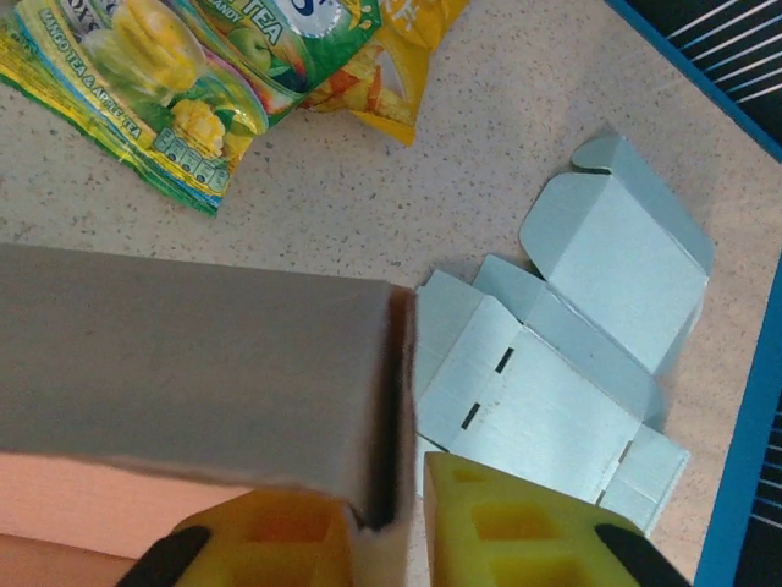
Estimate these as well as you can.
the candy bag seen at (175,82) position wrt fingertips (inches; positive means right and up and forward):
[-4, 3, 7]
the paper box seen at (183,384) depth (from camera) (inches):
3
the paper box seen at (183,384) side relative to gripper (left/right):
left
